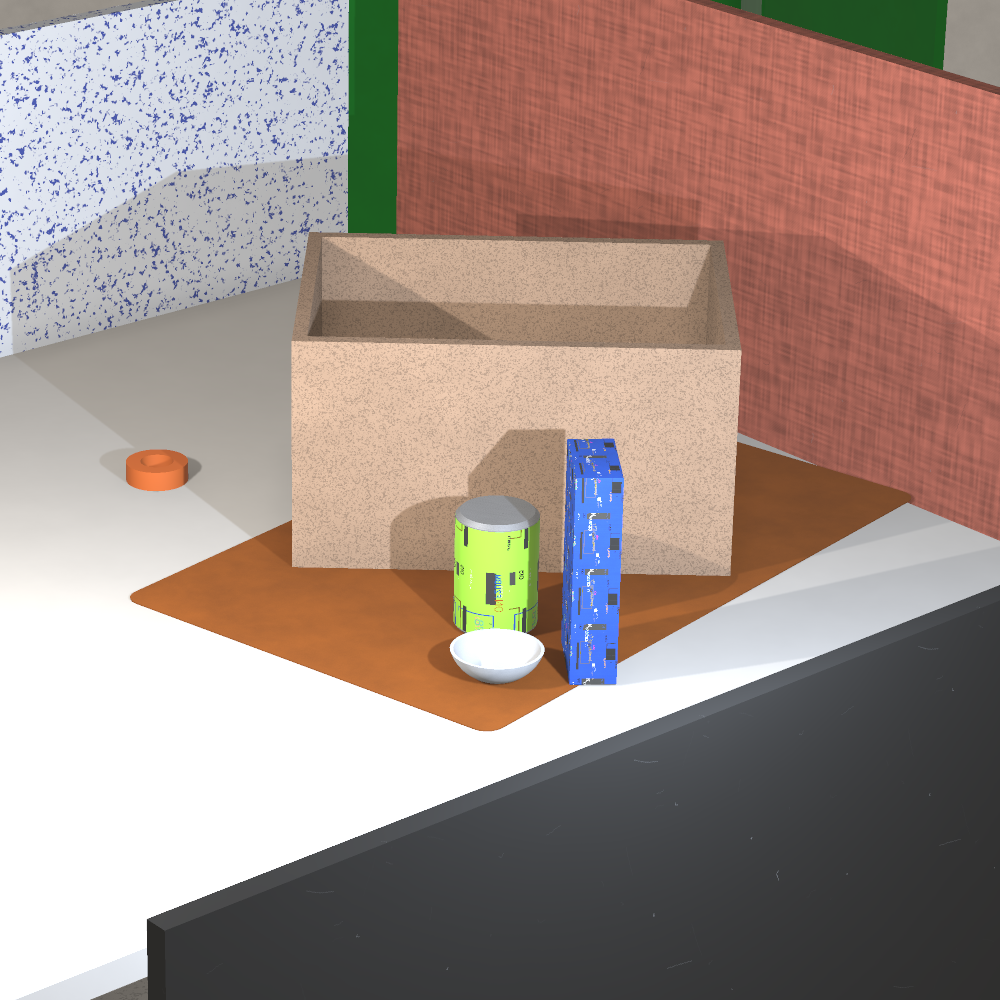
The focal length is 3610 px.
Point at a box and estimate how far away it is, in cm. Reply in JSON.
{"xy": [592, 561], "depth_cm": 303.5}
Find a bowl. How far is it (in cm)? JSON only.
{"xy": [497, 654], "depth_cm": 311.7}
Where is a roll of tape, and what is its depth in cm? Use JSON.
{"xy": [157, 470], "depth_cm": 345.1}
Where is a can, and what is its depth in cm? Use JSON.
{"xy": [496, 564], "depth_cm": 312.6}
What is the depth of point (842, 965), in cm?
287.9
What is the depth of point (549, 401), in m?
3.230
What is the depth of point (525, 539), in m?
3.126
